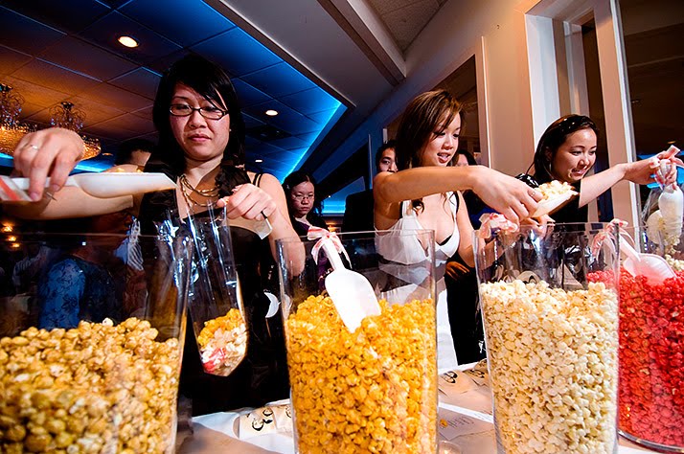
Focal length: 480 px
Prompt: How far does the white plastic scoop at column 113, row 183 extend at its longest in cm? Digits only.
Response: 20.4

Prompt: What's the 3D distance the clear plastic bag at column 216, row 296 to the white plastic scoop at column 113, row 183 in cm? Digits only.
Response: 25.5

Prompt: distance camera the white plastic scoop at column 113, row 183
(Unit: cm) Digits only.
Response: 60.7

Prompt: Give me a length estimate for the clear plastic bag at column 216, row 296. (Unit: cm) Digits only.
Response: 26.7

